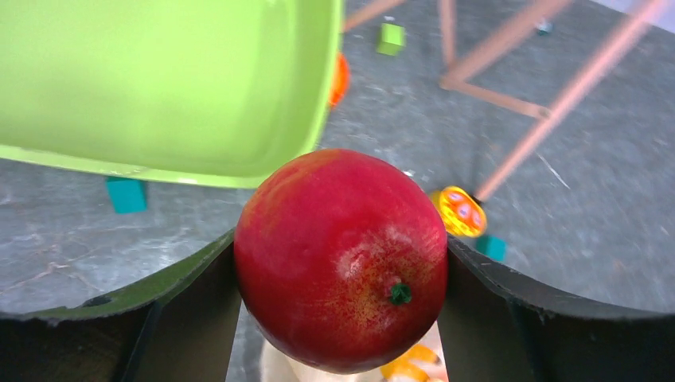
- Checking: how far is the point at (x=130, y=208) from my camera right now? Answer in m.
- Its depth is about 0.310 meters.
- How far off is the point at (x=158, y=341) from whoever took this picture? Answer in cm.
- 7.1 centimeters.
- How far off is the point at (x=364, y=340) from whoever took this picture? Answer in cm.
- Its depth is about 9.6 centimeters.
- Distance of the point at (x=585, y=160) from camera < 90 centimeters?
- yes
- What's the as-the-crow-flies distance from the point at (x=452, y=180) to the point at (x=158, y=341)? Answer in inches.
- My estimate is 15.7 inches.
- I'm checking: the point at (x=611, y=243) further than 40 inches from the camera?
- no
